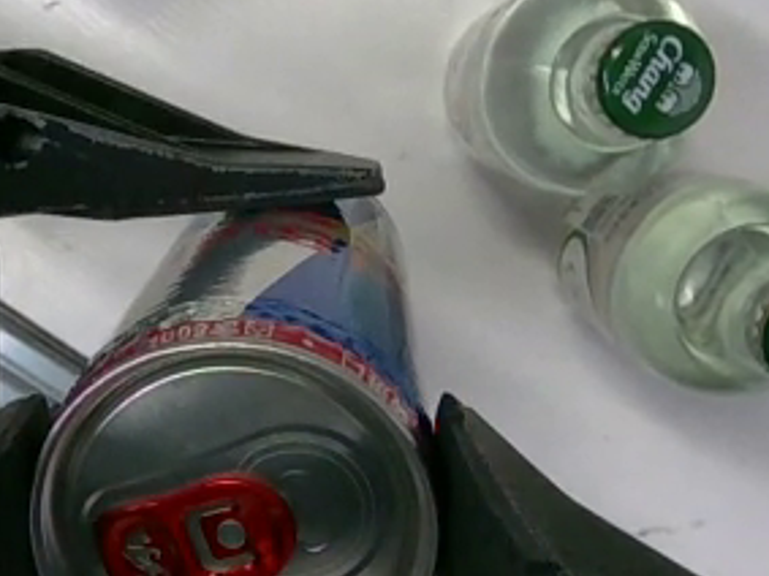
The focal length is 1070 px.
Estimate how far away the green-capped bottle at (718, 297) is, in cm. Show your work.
Real span ≈ 6.1 cm
Edge pixels: (716, 387), (721, 178)
Span in the image = √((721 − 716)² + (387 − 178)²) = 209 px
Distance = focal length × real span ÷ span in the image = 1070 × 6.1 ÷ 209 = 31.2 cm
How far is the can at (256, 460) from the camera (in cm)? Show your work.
Real span ≈ 4.7 cm
Edge pixels: (37, 487), (425, 441)
Span in the image = √((425 − 37)² + (487 − 441)²) = 391 px
Distance = focal length × real span ÷ span in the image = 1070 × 4.7 ÷ 391 = 12.9 cm
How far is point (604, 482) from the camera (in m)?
0.435
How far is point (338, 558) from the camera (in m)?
0.130
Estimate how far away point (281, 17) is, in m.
0.407
